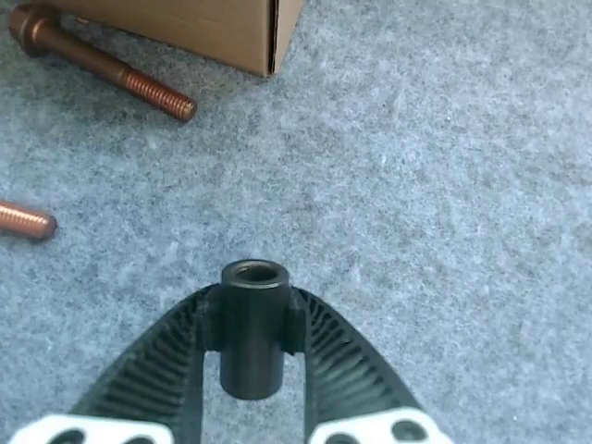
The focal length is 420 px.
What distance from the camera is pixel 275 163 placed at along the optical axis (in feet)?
0.523

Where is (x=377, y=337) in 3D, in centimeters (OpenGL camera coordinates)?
(2.7, -4.1, -14.9)

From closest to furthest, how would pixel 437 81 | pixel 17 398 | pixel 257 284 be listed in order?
pixel 257 284 → pixel 17 398 → pixel 437 81

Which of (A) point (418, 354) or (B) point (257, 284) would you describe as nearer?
(B) point (257, 284)

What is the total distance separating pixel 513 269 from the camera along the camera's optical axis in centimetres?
15.7

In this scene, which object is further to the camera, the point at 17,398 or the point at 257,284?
the point at 17,398

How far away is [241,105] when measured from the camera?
163 mm

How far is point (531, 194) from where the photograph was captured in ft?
0.539

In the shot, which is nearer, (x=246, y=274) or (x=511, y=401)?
(x=246, y=274)

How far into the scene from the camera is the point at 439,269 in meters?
0.155

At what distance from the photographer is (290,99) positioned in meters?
0.165

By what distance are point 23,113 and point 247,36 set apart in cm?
9.2

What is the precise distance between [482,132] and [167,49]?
0.425 ft

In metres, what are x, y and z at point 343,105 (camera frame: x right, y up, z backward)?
(0.016, 0.046, -0.166)

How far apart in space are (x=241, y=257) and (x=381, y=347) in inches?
2.34

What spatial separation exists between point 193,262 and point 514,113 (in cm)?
14.0

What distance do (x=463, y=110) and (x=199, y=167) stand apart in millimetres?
108

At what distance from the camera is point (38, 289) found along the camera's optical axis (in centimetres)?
14.6

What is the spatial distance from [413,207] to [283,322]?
74 mm

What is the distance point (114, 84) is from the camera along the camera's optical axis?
15.7cm

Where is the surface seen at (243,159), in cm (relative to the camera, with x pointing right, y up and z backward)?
(-2.3, 2.4, -15.9)

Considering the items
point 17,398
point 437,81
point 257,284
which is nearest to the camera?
point 257,284

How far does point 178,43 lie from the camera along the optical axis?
0.528ft
